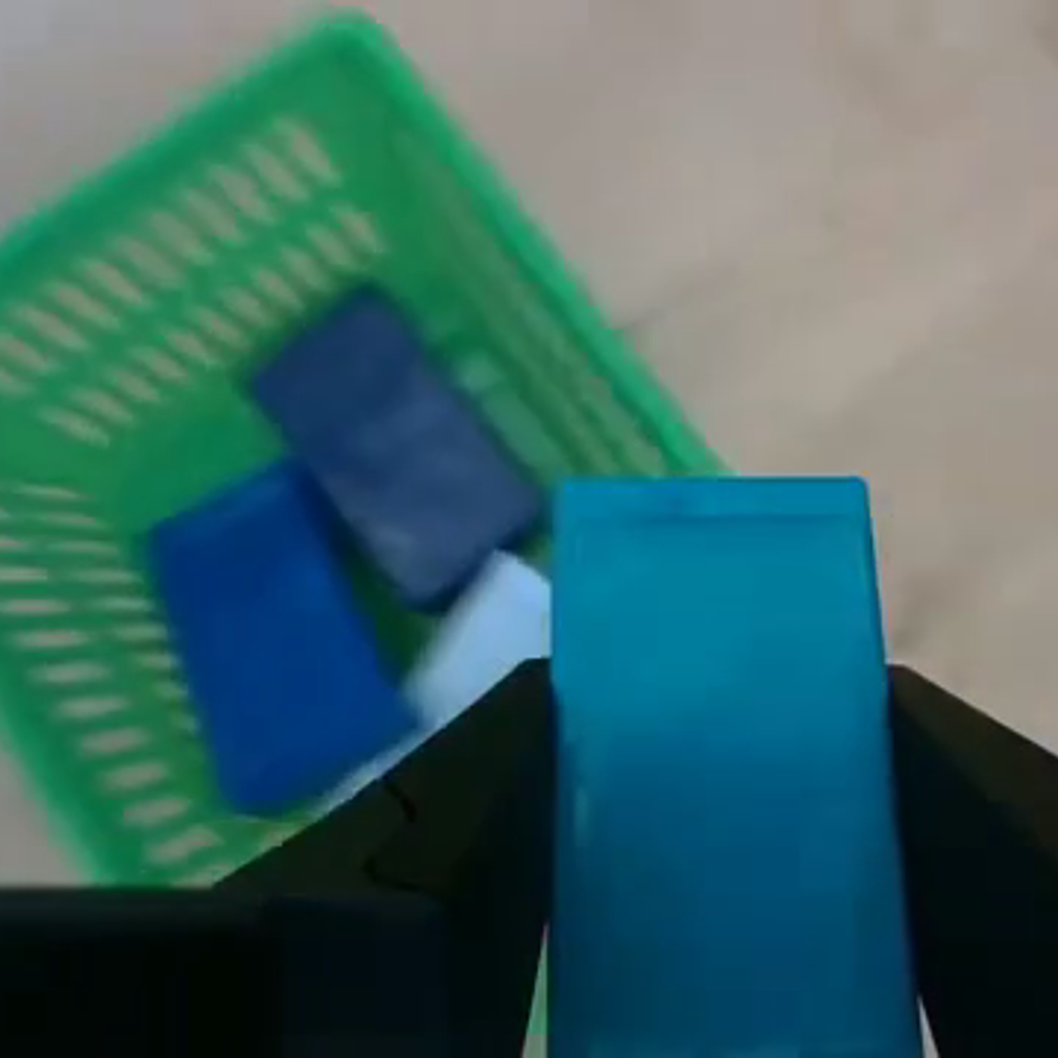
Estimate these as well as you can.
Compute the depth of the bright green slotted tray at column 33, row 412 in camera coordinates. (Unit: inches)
7.1in
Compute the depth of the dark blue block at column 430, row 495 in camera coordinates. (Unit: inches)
7.4in
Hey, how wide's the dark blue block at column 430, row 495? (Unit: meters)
0.033m
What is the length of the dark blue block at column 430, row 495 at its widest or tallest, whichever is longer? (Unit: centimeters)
5.9cm
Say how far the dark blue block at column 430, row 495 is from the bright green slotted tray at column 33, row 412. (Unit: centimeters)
7.6cm
